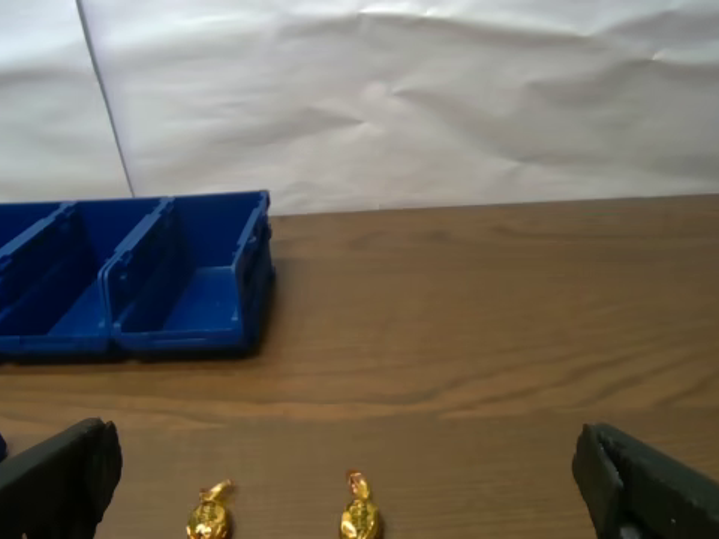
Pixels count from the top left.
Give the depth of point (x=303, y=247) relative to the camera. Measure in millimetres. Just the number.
545

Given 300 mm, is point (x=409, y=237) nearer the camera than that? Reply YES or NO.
NO

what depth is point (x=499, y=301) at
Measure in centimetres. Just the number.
43.8

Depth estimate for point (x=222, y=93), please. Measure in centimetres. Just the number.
53.5

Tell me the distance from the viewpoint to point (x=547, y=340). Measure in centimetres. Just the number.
38.7

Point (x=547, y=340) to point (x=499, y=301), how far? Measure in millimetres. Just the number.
62

